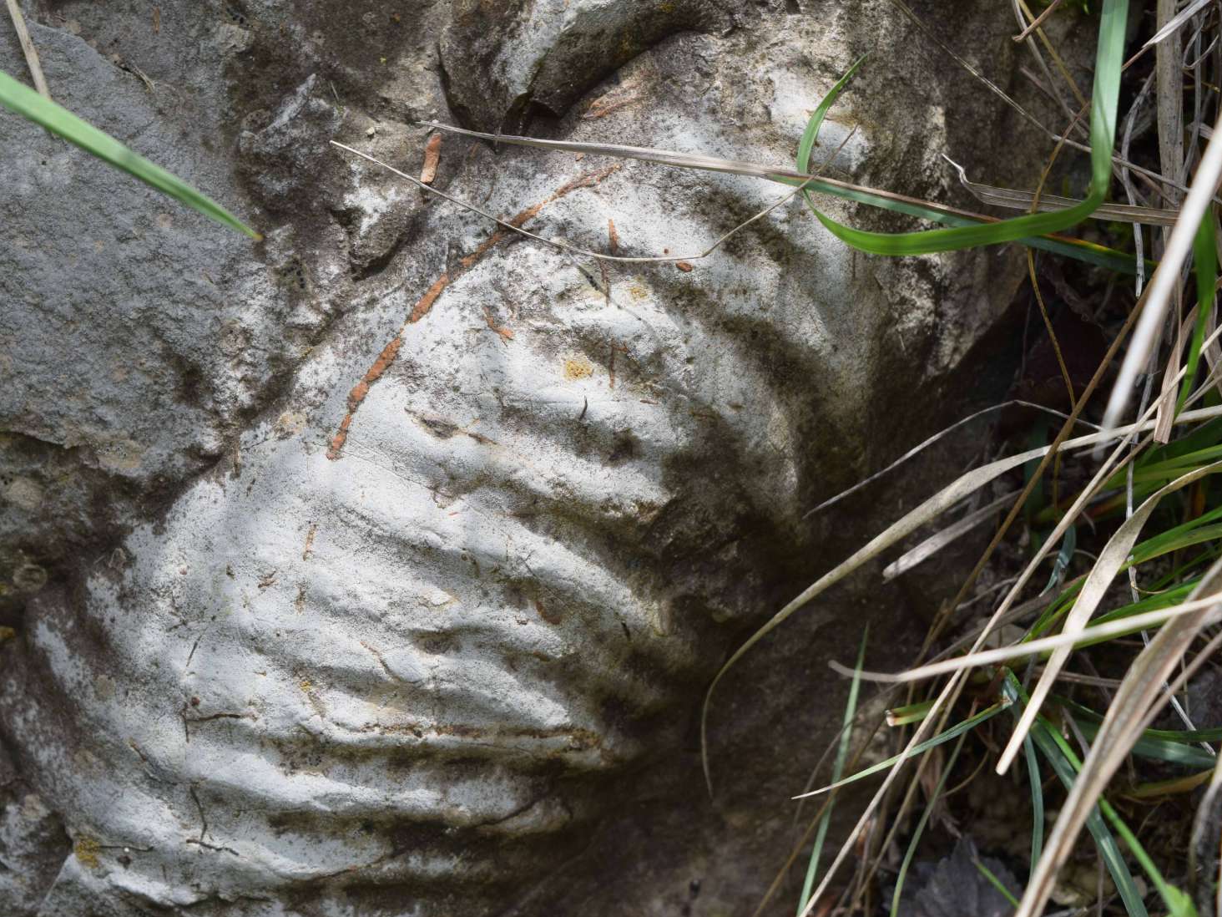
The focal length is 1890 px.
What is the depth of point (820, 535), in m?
0.298
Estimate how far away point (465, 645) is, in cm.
27.0
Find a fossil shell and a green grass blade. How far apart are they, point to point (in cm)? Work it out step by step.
Fossil shell: at (455, 560), depth ≈ 26.7 cm
Green grass blade: at (1108, 848), depth ≈ 27.4 cm
Difference in the image plane ≈ 10.4 cm
Depth difference = 27.4 - 26.7 = 0.7 cm
Distance = sqrt(difference in the image plane^2 + depth difference^2) = sqrt(10.4^2 + 0.7^2) = 10.4 cm
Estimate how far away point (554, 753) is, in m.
0.280
